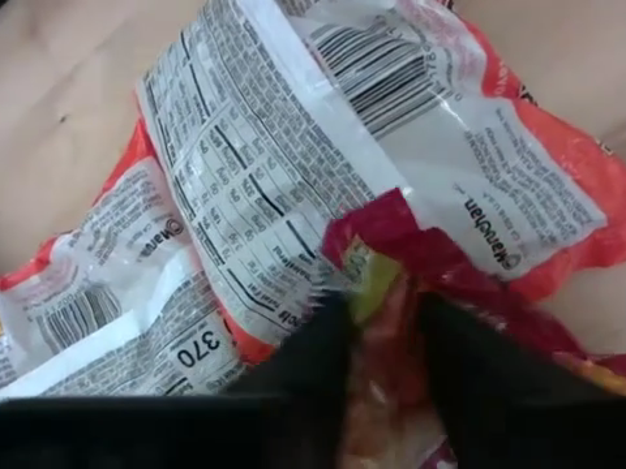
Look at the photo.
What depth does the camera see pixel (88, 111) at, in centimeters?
19.0 cm
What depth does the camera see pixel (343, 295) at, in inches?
4.0 in
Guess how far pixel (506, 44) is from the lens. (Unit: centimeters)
13.4 cm
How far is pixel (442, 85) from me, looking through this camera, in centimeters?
9.6 cm
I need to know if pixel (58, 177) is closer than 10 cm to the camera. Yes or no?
No
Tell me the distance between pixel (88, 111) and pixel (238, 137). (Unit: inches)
4.4 in
